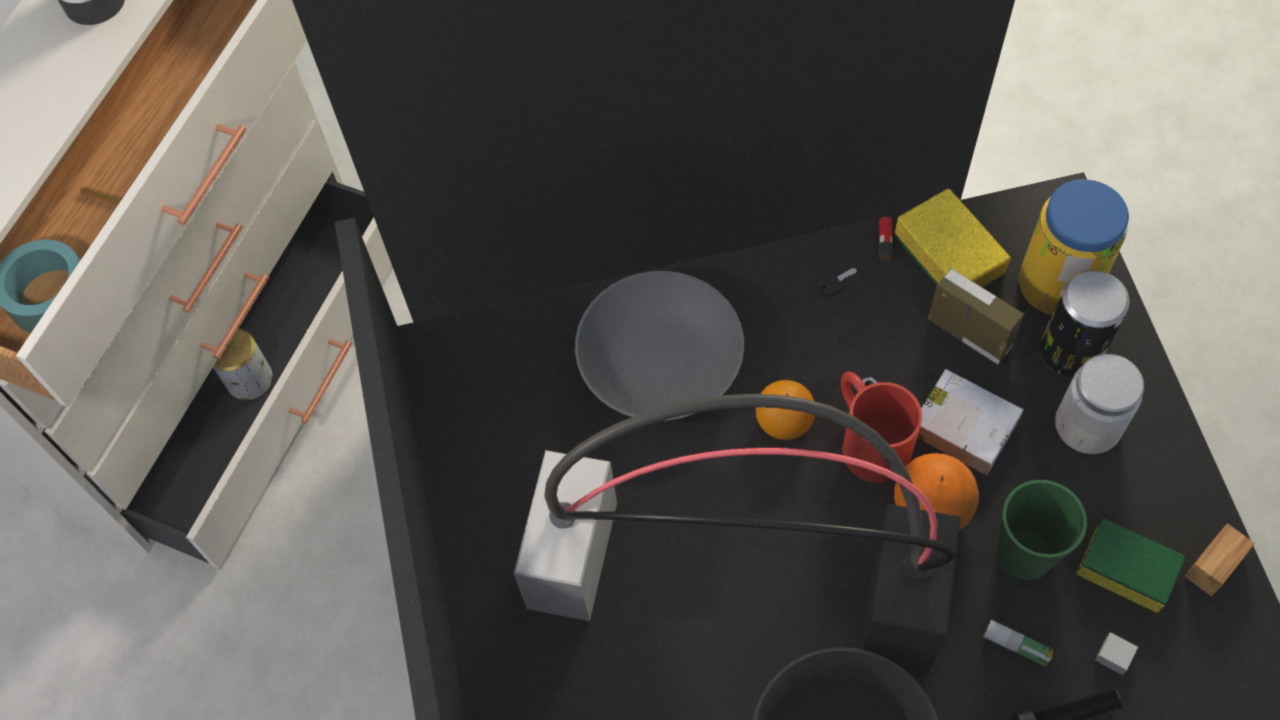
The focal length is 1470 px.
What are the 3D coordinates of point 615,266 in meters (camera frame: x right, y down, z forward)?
(-0.036, -0.136, 2.136)

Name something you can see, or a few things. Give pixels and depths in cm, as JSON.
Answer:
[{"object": "battery", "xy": [1018, 643], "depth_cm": 142.1}, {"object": "bowl", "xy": [658, 342], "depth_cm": 160.5}]

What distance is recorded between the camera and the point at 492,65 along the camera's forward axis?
1.686m

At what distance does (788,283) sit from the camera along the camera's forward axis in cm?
163.6

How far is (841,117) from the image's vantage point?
76.32 inches

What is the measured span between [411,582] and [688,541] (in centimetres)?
33.4

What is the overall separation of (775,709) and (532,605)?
0.259m

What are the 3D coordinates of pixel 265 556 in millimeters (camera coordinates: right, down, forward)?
(-563, 296, 2212)

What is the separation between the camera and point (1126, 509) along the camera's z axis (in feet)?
4.913

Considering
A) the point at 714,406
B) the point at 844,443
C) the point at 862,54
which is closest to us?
the point at 714,406

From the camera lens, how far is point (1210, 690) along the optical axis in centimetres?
141.0

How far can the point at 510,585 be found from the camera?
148.9 centimetres

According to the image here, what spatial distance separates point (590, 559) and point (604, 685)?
0.134m

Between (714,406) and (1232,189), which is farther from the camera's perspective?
(1232,189)

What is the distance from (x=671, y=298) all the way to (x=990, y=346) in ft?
1.135

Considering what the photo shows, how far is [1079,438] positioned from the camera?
1.500 meters

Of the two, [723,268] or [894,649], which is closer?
[894,649]

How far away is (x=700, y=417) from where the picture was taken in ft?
5.137
